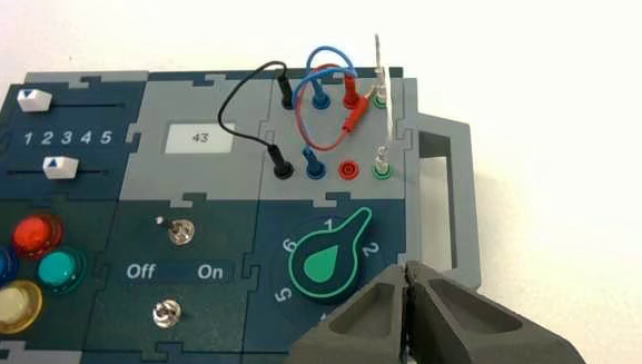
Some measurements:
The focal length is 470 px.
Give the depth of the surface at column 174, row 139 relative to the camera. 36.0 centimetres
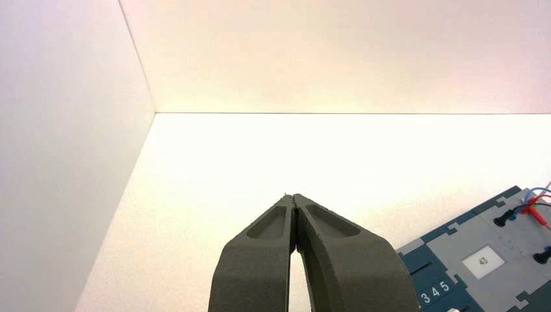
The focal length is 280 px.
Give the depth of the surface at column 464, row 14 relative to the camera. 50.8 centimetres
